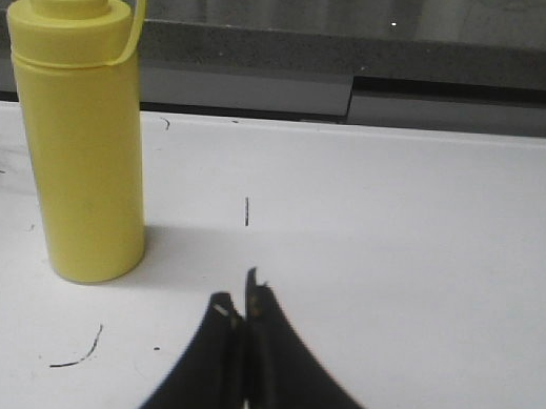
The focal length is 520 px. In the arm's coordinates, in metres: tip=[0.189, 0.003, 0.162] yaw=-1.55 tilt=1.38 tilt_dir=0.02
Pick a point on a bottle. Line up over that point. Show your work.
Bottle: pixel (82, 133)
Going straight down, the gripper lands: below the picture
Gap right in the picture ≈ -0.081 m
Gap up in the picture ≈ 0.159 m
Picture right, in the arm's axes = (cos(yaw), sin(yaw)) = (cos(-1.55), sin(-1.55)) = (0.021, -1.000)
Picture up, in the arm's axes = (-sin(yaw), cos(yaw)) = (1.000, 0.021)
Move = gap right * picture right + gap up * picture up = -0.081 * (0.021, -1.000) + 0.159 * (1.000, 0.021) = (0.157, 0.084) m
Target = tip + move = (0.189, 0.003) + (0.157, 0.084) = (0.346, 0.087) m
Length of the move = sqrt(0.157^2 + 0.084^2) = 0.178 m
Lined up before moving (within 0.02 m)? 0.178 >= 0.02, so no
